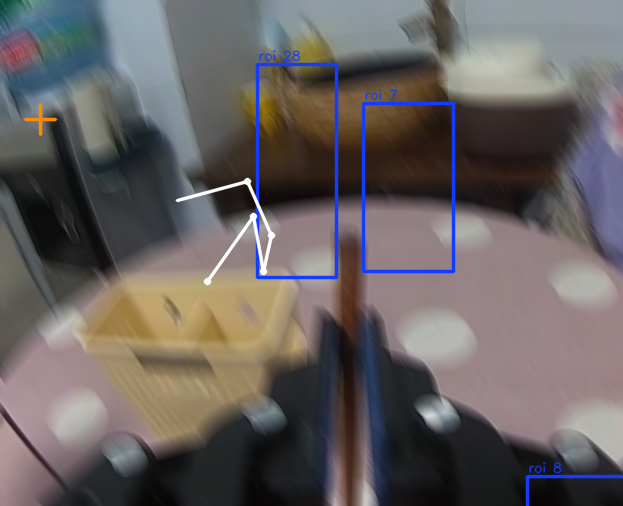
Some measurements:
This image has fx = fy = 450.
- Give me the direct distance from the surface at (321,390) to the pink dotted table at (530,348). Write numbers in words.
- Three hundred fifty-nine millimetres.
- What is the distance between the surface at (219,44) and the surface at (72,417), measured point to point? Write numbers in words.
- Nine hundred seventy-five millimetres.
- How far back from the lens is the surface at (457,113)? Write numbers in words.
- Seven hundred six millimetres.
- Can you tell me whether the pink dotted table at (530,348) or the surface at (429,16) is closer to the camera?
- The pink dotted table at (530,348).
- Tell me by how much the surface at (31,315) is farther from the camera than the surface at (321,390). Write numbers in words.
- One thousand thirty-three millimetres.
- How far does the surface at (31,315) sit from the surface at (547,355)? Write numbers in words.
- One thousand two hundred eighty millimetres.
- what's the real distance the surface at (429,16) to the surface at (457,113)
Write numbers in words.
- Four hundred ninety-six millimetres.
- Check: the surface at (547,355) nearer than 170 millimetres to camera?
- No.
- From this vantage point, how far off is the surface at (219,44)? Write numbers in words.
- One thousand seventy-three millimetres.
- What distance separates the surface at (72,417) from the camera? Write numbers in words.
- Four hundred sixteen millimetres.
